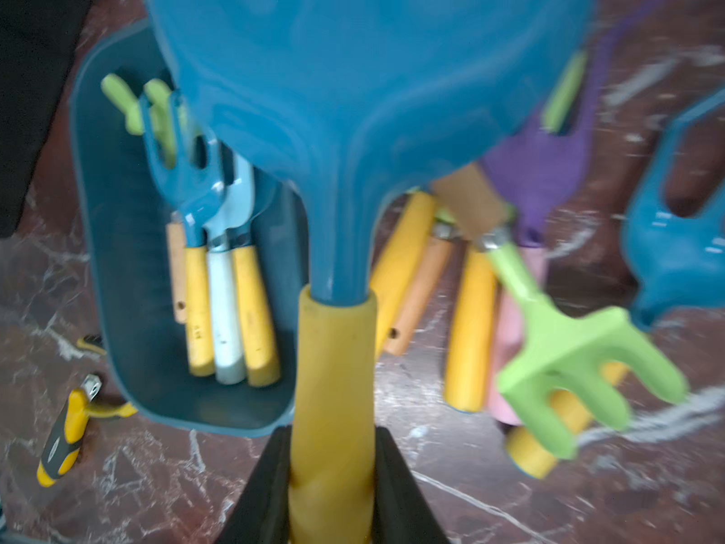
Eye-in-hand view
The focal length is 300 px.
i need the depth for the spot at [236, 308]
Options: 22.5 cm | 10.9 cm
22.5 cm
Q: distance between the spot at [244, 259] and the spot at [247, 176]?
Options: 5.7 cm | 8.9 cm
5.7 cm
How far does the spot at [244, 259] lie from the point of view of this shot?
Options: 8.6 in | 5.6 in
8.6 in
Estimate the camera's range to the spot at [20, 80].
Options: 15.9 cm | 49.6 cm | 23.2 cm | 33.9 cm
23.2 cm
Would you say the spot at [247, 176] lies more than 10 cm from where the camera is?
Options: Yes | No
Yes
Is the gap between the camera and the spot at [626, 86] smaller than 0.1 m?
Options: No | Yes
No
